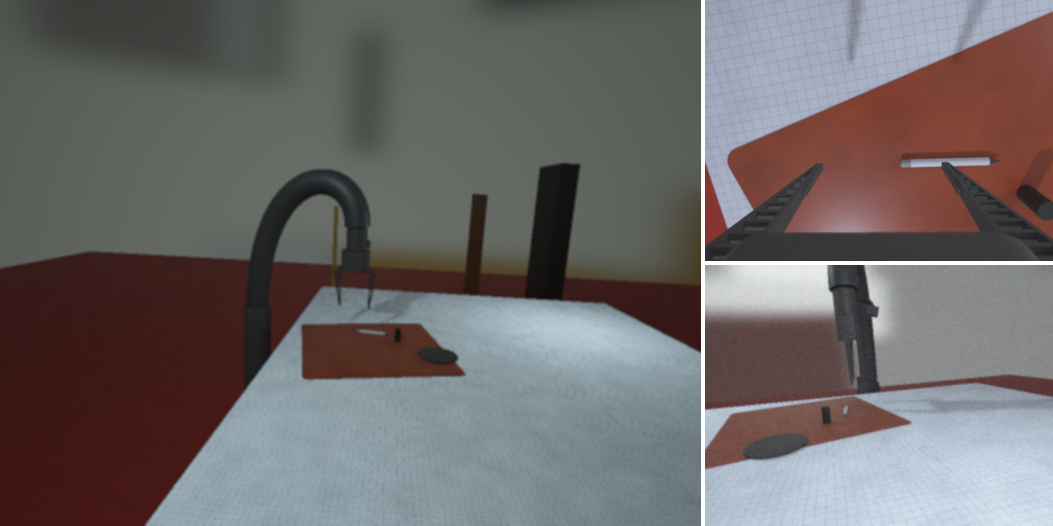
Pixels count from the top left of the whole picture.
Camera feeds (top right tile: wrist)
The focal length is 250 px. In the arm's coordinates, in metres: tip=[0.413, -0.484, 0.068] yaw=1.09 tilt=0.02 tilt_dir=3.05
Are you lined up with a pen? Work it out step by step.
Pen: at (952, 160)
Spot straight below the gripper: (882, 141)
Offset right in the image ≈ 0.066 m
Offset up in the image ≈ -0.017 m
Image right, in the arm's axes = (cos(yaw), sin(yaw)) = (cos(1.09), sin(1.09)) = (0.462, 0.887)
Image up, in the arm's axes = (-sin(yaw), cos(yaw)) = (-0.887, 0.462)
Move = offset right × image right + offset up × image up = 0.066 × (0.462, 0.887) + (-0.017) × (-0.887, 0.462) = (0.046, 0.051) m
Goal = tip + move = (0.413, -0.484) + (0.046, 0.051) = (0.459, -0.433) m
Distance to move = √(0.046² + 0.051²) = 0.069 m
Lined up (within 0.02 m)? 0.069 ≥ 0.02, so no
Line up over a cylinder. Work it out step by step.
Cylinder: at (1036, 202)
Spot straight below the gripper: (882, 141)
Offset right in the image ≈ 0.136 m
Offset up in the image ≈ -0.049 m
Image right, in the arm's axes = (cos(yaw), sin(yaw)) = (cos(1.09), sin(1.09)) = (0.462, 0.887)
Image up, in the arm's axes = (-sin(yaw), cos(yaw)) = (-0.887, 0.462)
Move = offset right × image right + offset up × image up = 0.136 × (0.462, 0.887) + (-0.049) × (-0.887, 0.462) = (0.106, 0.098) m
Goal = tip + move = (0.413, -0.484) + (0.106, 0.098) = (0.519, -0.386) m
Distance to move = √(0.106² + 0.098²) = 0.144 m
Lined up to begin with (within 0.02 m)? 0.144 ≥ 0.02, so no
